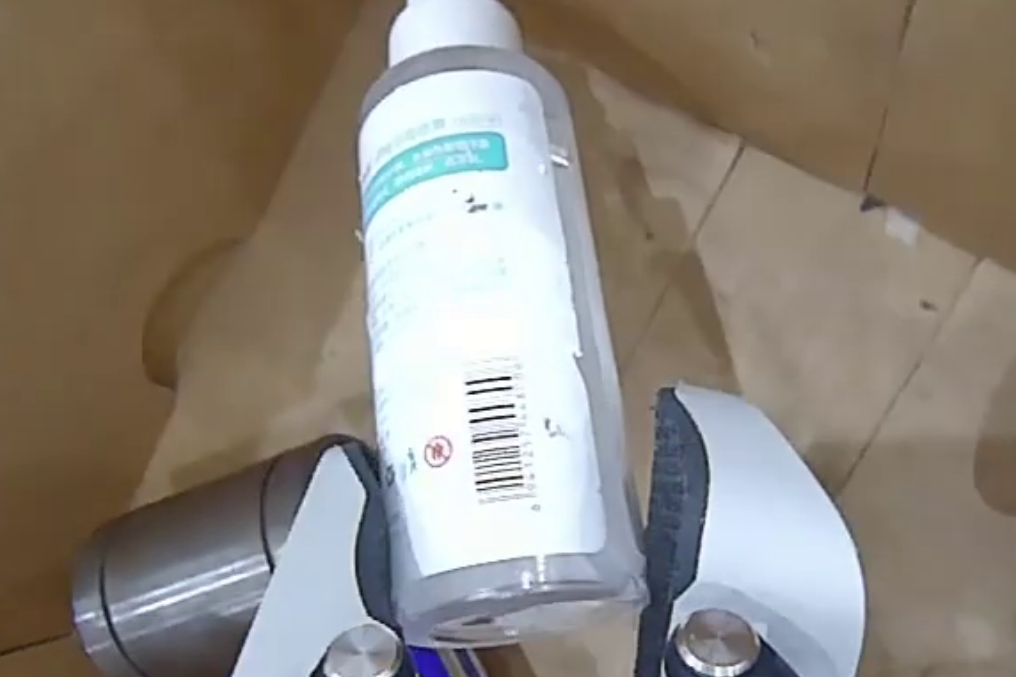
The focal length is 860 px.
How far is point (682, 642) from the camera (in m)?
0.08
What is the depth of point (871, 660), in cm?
20.1
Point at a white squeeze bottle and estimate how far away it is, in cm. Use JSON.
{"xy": [491, 352], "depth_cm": 11.5}
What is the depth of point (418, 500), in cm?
11.0
